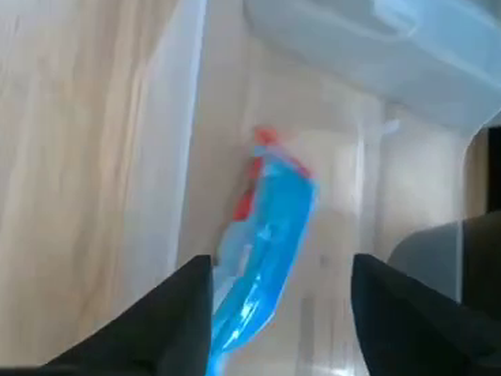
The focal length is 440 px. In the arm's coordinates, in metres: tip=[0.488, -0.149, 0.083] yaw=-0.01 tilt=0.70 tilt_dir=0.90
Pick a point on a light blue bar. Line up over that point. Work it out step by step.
Light blue bar: pixel (266, 249)
Going straight down, the gripper lands at: (169, 272)
Offset right in the image ≈ 0.032 m
Offset up in the image ≈ 0.009 m
Image right, in the arm's axes = (cos(yaw), sin(yaw)) = (cos(-0.01), sin(-0.01)) = (1.000, -0.010)
Image up, in the arm's axes = (-sin(yaw), cos(yaw)) = (0.010, 1.000)
Move = offset right * image right + offset up * image up = 0.032 * (1.000, -0.010) + 0.009 * (0.010, 1.000) = (0.032, 0.009) m
Target = tip + move = (0.488, -0.149) + (0.032, 0.009) = (0.520, -0.140) m
Distance to move = sqrt(0.032^2 + 0.009^2) = 0.033 m
Lined up before the move (within 0.02 m)? 0.033 >= 0.02, so no
